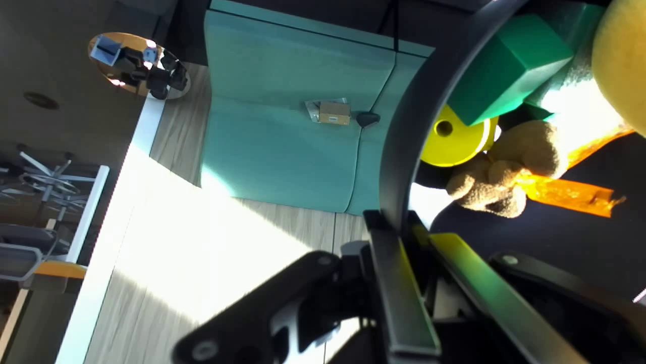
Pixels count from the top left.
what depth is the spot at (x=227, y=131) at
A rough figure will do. I'd estimate 1.8 meters.
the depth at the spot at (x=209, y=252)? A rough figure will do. Estimated at 1.8 meters.
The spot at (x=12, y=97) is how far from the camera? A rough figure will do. Maybe 2.9 meters.
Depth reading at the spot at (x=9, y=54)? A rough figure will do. Approximately 2.5 meters.
